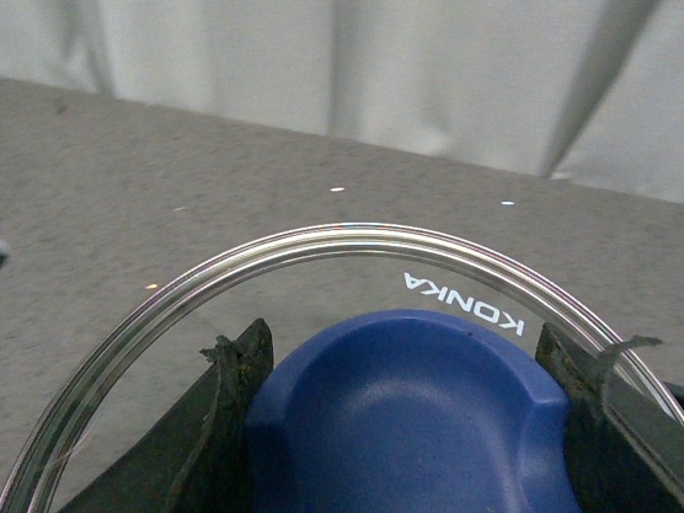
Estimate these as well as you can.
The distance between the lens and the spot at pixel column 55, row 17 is 406 mm.
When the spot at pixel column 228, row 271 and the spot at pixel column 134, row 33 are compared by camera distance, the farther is the spot at pixel column 134, row 33.
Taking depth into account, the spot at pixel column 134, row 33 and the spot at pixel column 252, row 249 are 338 mm apart.
